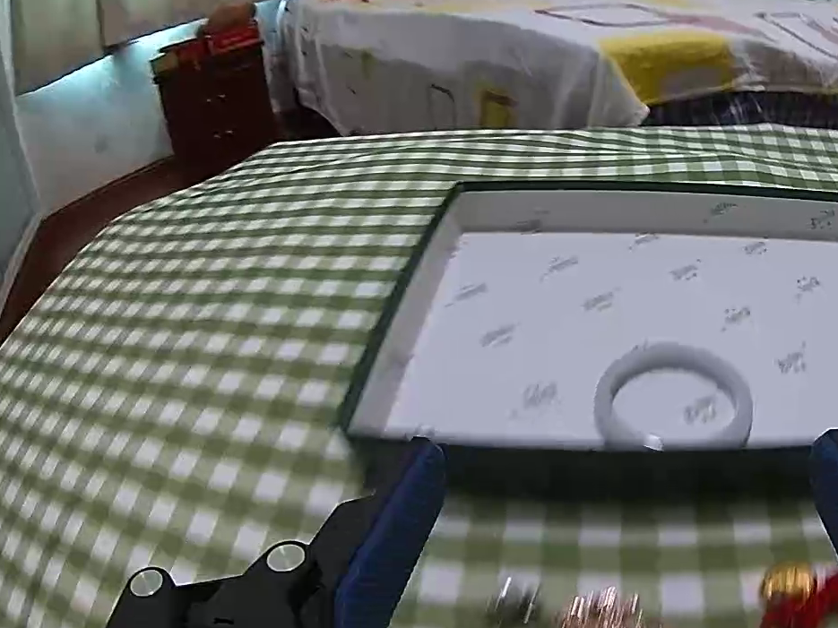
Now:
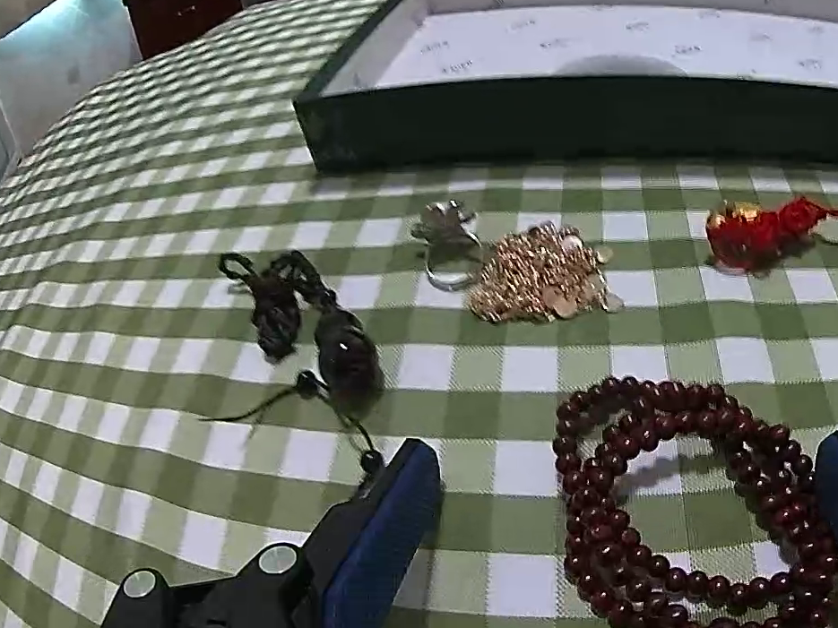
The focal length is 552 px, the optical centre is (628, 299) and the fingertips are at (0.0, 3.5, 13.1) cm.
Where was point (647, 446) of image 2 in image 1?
out of view
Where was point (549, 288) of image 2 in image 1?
out of view
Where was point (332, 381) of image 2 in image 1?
out of view
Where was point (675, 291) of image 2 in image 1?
out of view
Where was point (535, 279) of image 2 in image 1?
out of view
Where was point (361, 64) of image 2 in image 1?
[398, 332]
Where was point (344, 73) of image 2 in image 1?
[382, 355]
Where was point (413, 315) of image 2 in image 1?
out of view
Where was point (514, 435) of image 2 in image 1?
out of view
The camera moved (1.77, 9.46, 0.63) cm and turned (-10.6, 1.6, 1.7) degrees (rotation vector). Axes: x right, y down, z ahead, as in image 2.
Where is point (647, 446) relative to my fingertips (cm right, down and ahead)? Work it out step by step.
Same point in image 1: out of view, so can't triangulate
Depth: about 12.3 cm
Right of the camera = (x - centre x) * depth / focal length = (647 - 628) * 12.3 / 552 = 0.4 cm
Down from the camera = (y - centre y) * depth / focal length = (446 - 299) * 12.3 / 552 = 3.3 cm
Offset = (right, down, depth) - fingertips = (0.4, 3.3, 12.3) - (0.0, 3.5, 13.1) = (0.4, -0.2, -0.8) cm
Between the fingers? yes
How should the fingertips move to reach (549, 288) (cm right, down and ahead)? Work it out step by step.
Same point in image 1: out of view, so can't triangulate
Depth: about 16.0 cm
Right of the camera = (x - centre x) * depth / focal length = (549 - 628) * 16.0 / 552 = -2.3 cm
Down from the camera = (y - centre y) * depth / focal length = (288 - 299) * 16.0 / 552 = -0.3 cm
Offset = (right, down, depth) - fingertips = (-2.3, -0.3, 16.0) - (0.0, 3.5, 13.1) = (-2.3, -3.8, 2.9) cm
Between the fingers? no
